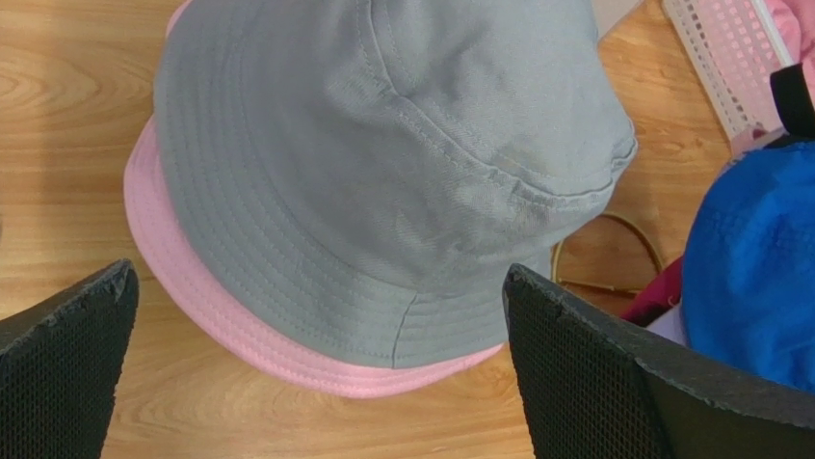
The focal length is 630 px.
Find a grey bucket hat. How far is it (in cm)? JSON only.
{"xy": [391, 133], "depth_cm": 22.1}
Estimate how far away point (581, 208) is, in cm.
24.1
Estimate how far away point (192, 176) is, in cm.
28.3
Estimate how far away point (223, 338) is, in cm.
29.6
